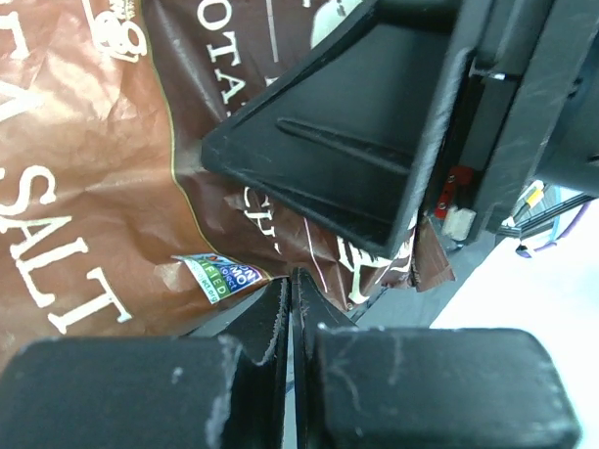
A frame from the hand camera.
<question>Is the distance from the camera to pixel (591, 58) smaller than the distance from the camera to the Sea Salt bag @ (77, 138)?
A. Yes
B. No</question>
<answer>A</answer>
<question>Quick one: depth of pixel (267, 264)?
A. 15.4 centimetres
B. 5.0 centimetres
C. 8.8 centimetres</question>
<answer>A</answer>
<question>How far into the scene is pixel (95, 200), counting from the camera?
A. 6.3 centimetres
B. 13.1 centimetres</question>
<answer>B</answer>
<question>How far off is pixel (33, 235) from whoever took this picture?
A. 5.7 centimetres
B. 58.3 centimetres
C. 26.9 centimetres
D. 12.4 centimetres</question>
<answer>D</answer>
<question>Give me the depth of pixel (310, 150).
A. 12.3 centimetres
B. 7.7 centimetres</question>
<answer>A</answer>
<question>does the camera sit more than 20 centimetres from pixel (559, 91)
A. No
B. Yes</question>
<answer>A</answer>
